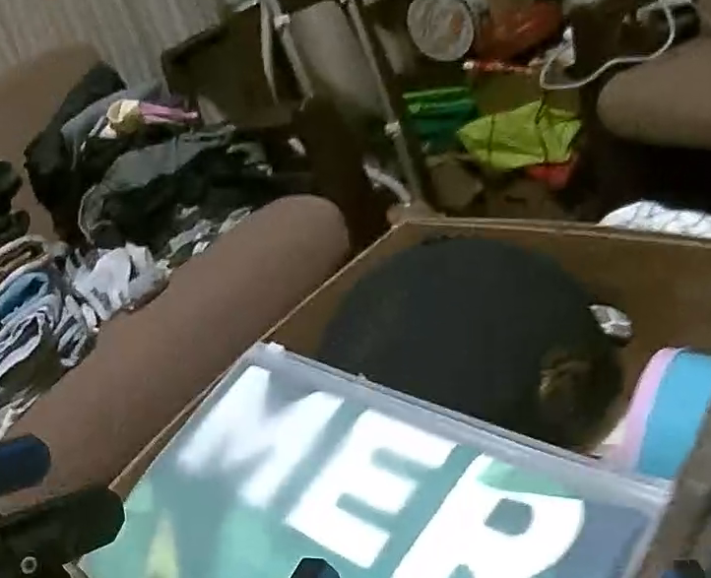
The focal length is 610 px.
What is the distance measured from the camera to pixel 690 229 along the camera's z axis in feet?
1.885

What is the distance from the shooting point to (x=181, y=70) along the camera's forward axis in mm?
1405

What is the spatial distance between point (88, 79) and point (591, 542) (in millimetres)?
1144

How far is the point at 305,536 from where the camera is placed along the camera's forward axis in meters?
0.240

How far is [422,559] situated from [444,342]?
11.9 centimetres

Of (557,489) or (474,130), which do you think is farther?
(474,130)

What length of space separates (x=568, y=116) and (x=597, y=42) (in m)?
0.250

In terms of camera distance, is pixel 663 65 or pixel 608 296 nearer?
pixel 608 296

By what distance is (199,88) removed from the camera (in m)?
1.435

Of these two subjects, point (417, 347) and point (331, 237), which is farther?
point (331, 237)

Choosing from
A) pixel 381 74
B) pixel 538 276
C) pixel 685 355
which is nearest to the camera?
pixel 685 355

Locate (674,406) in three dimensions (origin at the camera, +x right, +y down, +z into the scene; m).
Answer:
(0.153, 0.053, 0.260)

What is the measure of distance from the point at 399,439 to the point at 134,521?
15.1cm

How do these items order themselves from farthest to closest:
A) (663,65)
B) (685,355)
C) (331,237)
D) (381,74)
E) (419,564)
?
(381,74)
(663,65)
(331,237)
(685,355)
(419,564)

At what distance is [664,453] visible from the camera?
9.96 inches

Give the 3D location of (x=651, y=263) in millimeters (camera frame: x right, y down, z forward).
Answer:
(168, -20, 323)

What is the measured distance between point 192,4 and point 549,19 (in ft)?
3.000

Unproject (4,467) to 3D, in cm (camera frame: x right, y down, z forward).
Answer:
(-13.0, 5.4, 18.7)

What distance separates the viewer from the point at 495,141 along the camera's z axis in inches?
56.69

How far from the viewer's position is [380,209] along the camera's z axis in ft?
3.505

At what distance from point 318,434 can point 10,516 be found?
162 mm

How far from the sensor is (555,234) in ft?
1.190

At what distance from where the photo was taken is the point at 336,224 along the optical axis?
39.75 inches
